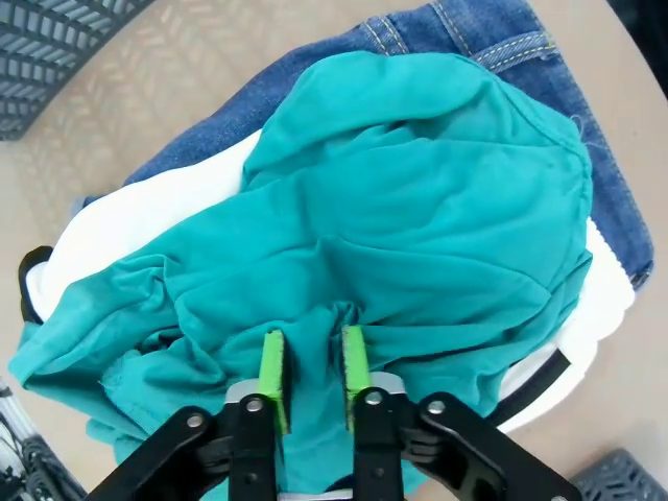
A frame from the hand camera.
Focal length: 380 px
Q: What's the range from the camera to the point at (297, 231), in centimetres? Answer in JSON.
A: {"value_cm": 14.4}
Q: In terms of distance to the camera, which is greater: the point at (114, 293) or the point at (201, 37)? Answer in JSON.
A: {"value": "point at (201, 37)"}
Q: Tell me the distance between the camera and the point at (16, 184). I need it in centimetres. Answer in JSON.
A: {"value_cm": 22.1}
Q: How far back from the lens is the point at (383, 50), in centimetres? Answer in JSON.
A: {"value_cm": 15.1}
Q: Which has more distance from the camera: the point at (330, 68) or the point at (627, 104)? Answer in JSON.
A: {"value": "point at (627, 104)"}
